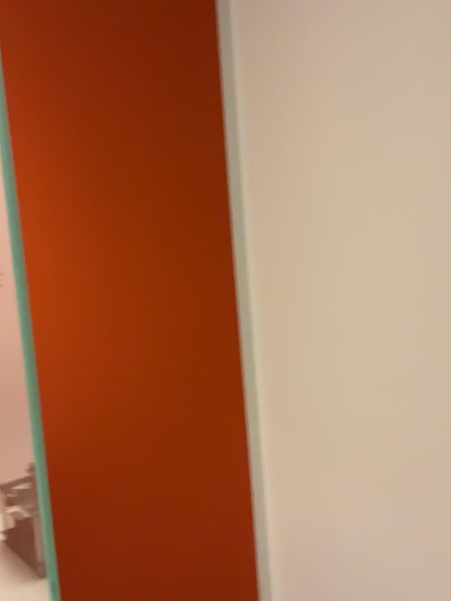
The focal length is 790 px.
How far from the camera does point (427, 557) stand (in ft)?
4.08

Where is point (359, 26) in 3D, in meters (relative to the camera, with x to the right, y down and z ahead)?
(0.20, -0.41, 1.17)

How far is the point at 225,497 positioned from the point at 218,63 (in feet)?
2.64

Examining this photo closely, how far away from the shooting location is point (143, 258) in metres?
1.35

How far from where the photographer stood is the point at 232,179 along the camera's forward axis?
4.73 ft

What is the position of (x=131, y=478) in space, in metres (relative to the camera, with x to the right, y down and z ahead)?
(-0.16, 0.31, 1.38)

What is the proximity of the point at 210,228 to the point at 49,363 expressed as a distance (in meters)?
0.39

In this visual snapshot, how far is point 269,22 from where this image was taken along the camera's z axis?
1.31 m

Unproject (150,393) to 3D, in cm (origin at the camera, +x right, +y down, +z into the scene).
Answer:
(-13, 16, 138)

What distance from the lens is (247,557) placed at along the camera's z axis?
5.11ft

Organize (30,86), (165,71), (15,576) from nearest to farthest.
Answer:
(15,576) → (30,86) → (165,71)

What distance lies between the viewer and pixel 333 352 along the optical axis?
1.33 meters

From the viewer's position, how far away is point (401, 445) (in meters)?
1.25

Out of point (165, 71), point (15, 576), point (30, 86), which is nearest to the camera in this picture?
point (15, 576)

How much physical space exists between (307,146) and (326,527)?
0.67 metres

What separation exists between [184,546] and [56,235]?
0.62 m

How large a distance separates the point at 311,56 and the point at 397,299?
41 centimetres

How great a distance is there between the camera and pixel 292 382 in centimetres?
143

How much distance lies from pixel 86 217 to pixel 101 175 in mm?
73

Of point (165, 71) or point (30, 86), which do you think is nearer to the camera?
point (30, 86)

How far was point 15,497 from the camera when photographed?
1.24m
